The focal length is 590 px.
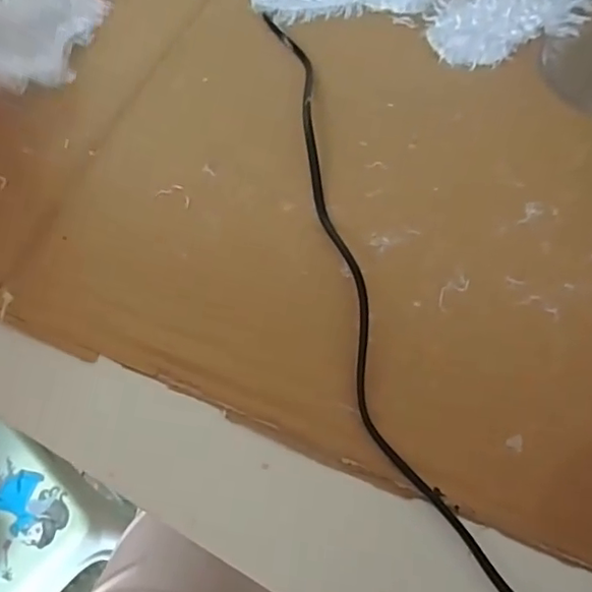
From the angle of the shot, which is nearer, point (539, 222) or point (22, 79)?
point (539, 222)

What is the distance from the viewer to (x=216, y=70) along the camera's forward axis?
396mm

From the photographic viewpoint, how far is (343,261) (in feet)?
1.026

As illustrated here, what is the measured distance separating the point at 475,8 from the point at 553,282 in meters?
0.179

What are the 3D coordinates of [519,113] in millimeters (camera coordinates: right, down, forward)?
(134, -109, 366)

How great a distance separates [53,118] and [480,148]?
0.262 metres

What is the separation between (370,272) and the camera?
1.022 ft

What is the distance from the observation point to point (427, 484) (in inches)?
10.31

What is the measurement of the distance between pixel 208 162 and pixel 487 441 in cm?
21.9

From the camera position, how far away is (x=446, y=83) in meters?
0.381

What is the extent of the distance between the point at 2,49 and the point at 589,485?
1.339 ft

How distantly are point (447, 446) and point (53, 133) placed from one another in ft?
0.968

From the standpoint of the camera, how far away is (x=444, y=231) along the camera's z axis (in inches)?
12.76

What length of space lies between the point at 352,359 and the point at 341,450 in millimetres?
43

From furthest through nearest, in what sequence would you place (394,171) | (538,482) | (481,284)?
(394,171) > (481,284) > (538,482)

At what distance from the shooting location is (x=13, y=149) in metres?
0.366

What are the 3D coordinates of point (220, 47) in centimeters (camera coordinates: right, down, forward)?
(-5.2, -16.9, 41.1)

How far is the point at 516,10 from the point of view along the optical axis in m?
0.368

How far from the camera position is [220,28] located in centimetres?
42.2

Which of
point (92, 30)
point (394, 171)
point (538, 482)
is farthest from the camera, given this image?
point (92, 30)

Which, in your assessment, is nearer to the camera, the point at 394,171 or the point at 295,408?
the point at 295,408

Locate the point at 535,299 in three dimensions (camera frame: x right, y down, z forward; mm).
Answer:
(120, 2, 302)
